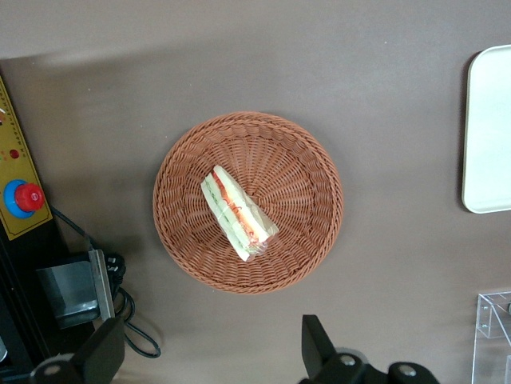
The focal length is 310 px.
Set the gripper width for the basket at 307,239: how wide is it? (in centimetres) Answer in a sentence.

For the basket at 307,239, the width is 29.3 centimetres.

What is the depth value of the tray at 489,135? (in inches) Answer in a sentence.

The tray at 489,135 is at a depth of 19.8 inches.

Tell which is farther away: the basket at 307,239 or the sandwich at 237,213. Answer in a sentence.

Of the basket at 307,239 and the sandwich at 237,213, the more distant from the viewpoint is the basket.

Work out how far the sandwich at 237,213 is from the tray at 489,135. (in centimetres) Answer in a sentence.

The estimated distance from the tray at 489,135 to the sandwich at 237,213 is 43.0 centimetres.

